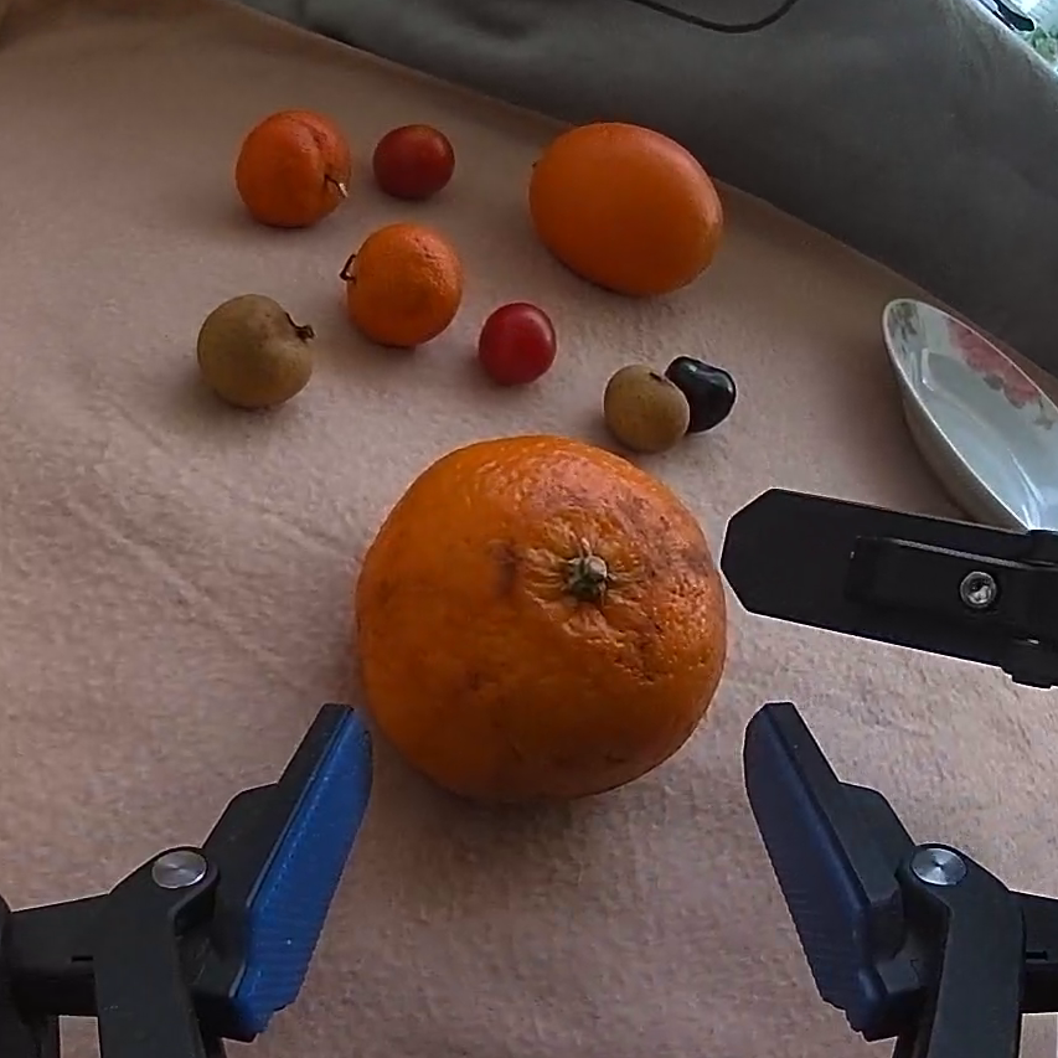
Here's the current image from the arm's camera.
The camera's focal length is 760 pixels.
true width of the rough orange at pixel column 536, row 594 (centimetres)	6.6
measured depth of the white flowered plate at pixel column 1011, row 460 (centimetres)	36.2
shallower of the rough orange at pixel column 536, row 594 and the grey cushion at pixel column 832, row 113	rough orange
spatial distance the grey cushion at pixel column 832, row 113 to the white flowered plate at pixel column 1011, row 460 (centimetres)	20.7
